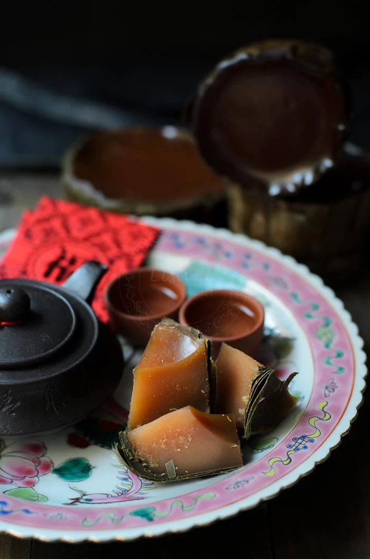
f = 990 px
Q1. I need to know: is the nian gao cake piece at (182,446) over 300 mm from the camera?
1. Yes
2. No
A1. 1

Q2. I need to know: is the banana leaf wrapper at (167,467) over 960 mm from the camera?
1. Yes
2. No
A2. 2

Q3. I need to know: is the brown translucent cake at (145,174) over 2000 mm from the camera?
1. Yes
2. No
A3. 2

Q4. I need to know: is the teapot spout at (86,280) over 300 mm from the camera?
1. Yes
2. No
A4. 1

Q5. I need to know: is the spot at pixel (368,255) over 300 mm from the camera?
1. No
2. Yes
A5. 2

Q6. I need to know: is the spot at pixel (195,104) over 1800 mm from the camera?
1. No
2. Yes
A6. 1

